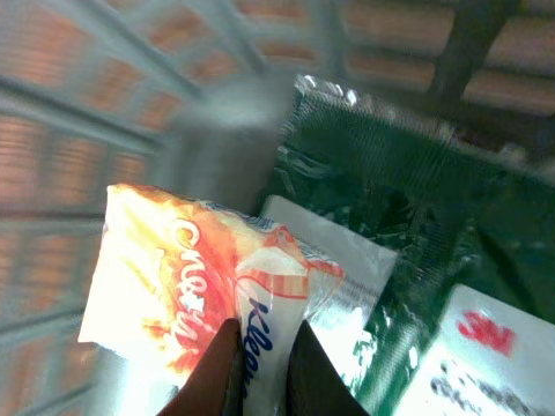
Compute the depth of the point at [5, 31] in camera coordinates.
A. 8.2 centimeters B. 31.1 centimeters C. 4.2 centimeters D. 15.9 centimeters
A
Is the point at [121, 106] or the point at [189, 166] the nearer one?
A. the point at [121, 106] B. the point at [189, 166]
A
Give the 3D distance separating the point at [121, 106] and the point at [189, 166].
A. 4.0 centimeters B. 6.5 centimeters C. 10.6 centimeters
A
